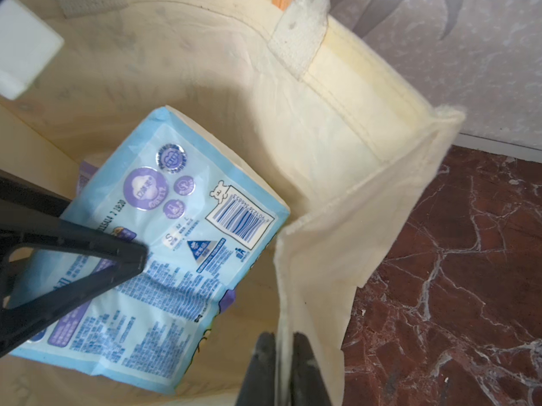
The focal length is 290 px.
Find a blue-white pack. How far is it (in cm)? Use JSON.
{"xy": [167, 194], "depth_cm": 16.2}
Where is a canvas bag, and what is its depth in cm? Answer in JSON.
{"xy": [179, 31], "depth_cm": 21.6}
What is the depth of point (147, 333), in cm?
17.7
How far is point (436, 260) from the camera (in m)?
0.360
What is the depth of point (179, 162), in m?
0.160
